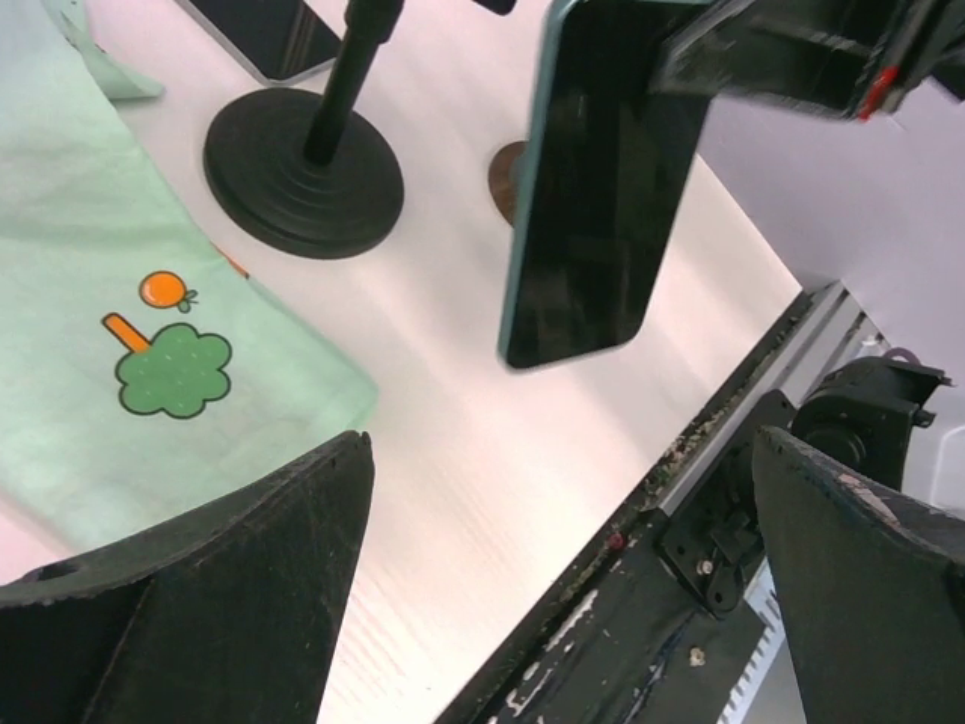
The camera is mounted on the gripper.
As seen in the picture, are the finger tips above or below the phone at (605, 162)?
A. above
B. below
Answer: B.
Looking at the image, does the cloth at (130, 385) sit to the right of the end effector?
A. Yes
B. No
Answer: B.
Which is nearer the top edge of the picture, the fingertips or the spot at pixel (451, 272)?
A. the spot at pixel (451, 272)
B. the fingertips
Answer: A.
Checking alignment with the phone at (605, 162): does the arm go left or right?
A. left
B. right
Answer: B.
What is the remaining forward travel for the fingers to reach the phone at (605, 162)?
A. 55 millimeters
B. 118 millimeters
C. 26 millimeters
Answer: B.
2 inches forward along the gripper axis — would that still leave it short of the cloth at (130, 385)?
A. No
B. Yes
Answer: B.
